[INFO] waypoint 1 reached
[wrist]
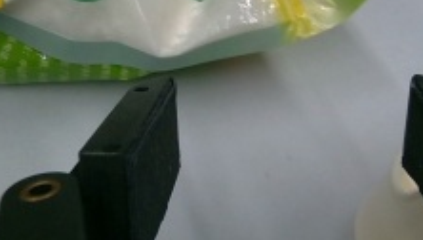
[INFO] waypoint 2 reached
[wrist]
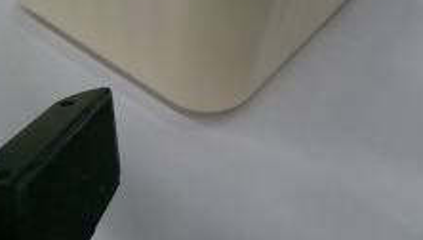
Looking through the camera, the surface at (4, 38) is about 19.1 cm away.
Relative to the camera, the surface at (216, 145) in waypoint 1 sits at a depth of 18.5 cm.
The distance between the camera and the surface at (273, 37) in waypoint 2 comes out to 15.1 cm.
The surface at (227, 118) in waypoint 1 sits 19.2 cm from the camera.
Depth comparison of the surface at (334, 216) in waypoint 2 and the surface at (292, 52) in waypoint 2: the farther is the surface at (292, 52) in waypoint 2.
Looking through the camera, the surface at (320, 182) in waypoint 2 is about 16.4 cm away.
